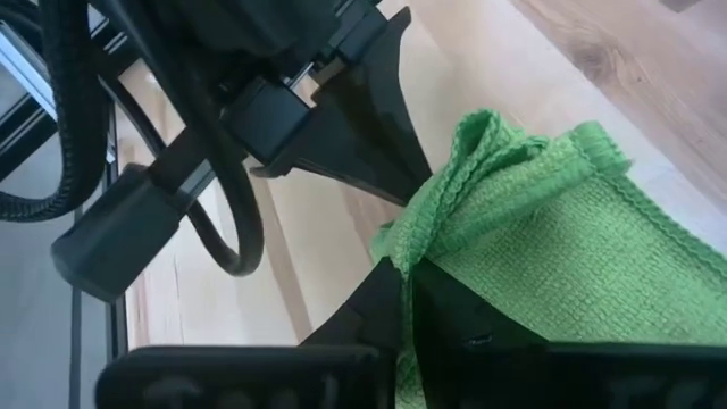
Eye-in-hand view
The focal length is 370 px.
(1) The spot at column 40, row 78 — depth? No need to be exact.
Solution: 31 cm or so.
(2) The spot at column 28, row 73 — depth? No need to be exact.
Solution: 31 cm or so.
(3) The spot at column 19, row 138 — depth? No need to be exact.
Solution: 41 cm or so.
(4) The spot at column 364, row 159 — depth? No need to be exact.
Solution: 14 cm or so.
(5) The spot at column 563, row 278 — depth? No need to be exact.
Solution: 14 cm or so.
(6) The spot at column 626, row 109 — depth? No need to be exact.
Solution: 16 cm or so.
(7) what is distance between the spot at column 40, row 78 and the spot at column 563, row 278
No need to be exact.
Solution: About 41 cm.
